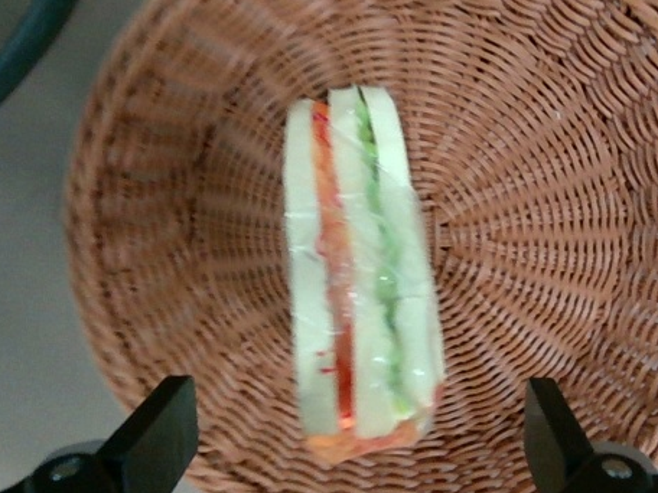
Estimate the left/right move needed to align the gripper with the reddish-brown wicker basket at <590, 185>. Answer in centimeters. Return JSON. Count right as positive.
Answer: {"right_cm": 10.1}
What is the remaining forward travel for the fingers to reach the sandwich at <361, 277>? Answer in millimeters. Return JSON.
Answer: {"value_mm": 33}
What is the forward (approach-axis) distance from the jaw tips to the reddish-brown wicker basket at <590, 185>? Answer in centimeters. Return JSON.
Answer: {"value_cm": 11.1}
